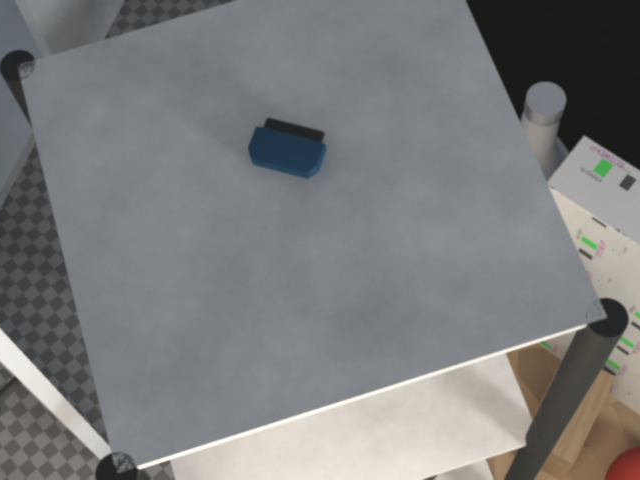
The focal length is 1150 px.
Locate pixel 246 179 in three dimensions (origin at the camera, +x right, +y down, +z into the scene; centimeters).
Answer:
(-4.0, -3.3, 62.0)

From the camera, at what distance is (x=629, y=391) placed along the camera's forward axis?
1060mm

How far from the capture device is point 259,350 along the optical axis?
581mm

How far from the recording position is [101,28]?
126.8 cm

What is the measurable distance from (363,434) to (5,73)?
0.360m

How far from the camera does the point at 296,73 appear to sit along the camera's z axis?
25.39 inches

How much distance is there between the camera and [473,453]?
81.6 cm

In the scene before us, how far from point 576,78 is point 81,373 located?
0.850m

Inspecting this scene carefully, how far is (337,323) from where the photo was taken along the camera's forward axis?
585 millimetres

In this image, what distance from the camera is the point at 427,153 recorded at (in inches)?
24.45

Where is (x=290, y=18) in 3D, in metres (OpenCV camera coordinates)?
(-0.017, -0.128, 0.660)

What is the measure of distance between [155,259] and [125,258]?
0.053ft

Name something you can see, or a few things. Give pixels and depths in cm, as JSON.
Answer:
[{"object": "plug", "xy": [287, 148], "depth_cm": 61.6}]

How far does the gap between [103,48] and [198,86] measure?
0.205ft

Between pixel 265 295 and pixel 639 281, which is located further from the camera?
pixel 639 281

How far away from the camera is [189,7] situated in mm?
1299
